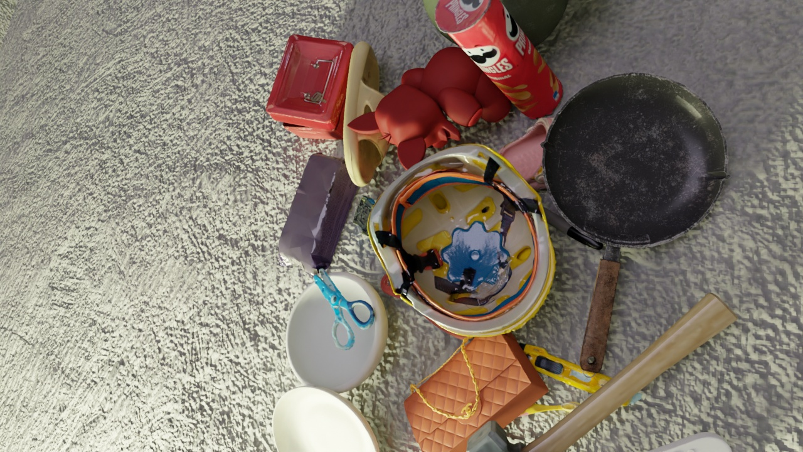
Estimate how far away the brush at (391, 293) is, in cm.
81.1
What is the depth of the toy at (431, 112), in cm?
83.1
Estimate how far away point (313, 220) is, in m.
0.932
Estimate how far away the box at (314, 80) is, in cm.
101.8
